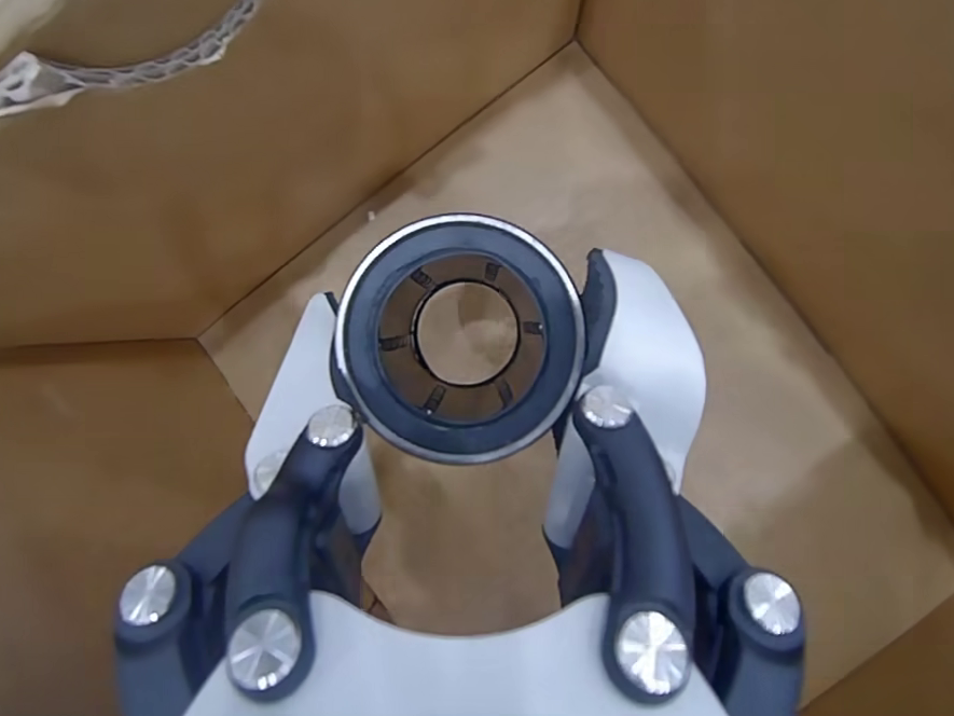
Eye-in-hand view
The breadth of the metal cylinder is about 4.7 cm.
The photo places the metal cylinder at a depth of 10.0 cm.
